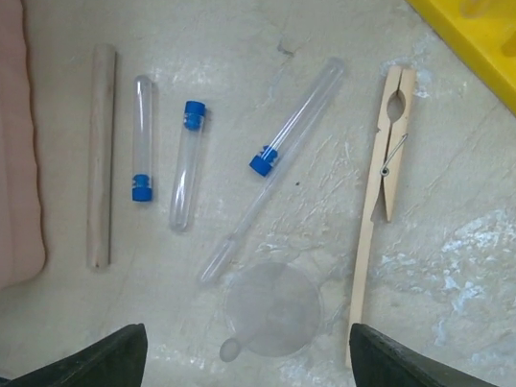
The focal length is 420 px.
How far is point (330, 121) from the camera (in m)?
0.259
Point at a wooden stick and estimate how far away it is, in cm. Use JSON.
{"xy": [99, 206], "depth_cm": 28.2}
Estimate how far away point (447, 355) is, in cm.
24.2
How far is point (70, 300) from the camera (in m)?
0.295
